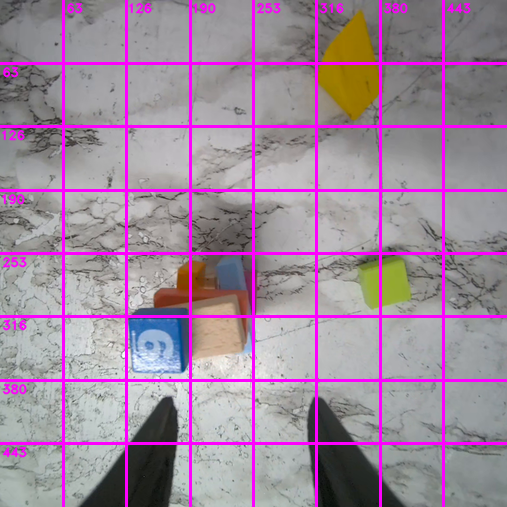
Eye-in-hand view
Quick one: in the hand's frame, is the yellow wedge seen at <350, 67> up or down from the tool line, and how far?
10.1cm up
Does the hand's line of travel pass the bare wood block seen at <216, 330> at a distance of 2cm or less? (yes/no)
no
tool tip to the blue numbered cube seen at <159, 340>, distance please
7.6cm
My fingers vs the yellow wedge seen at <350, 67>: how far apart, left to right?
7.1cm to the right
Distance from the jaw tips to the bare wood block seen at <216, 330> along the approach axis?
6.9cm
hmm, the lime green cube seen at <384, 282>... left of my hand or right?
right
